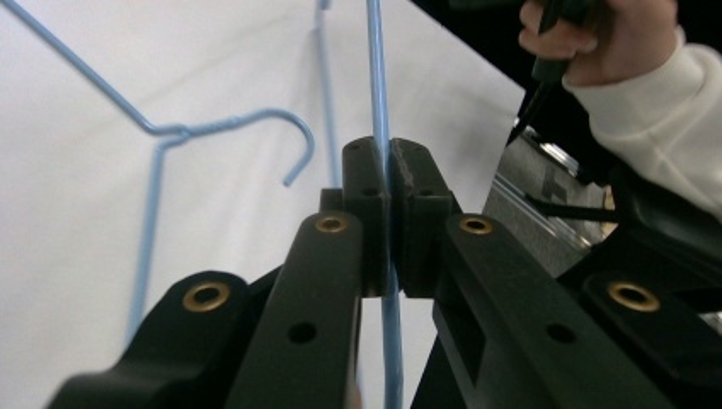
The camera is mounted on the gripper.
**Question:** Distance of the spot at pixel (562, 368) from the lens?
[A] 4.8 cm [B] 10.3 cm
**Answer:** A

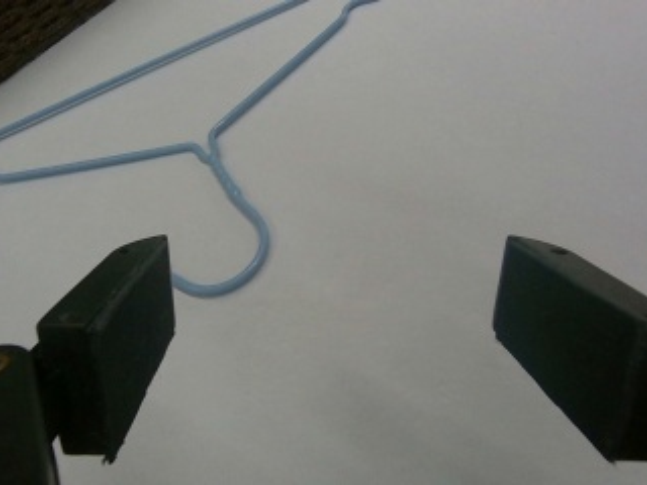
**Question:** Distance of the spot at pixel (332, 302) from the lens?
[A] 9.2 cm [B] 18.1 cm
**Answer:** B

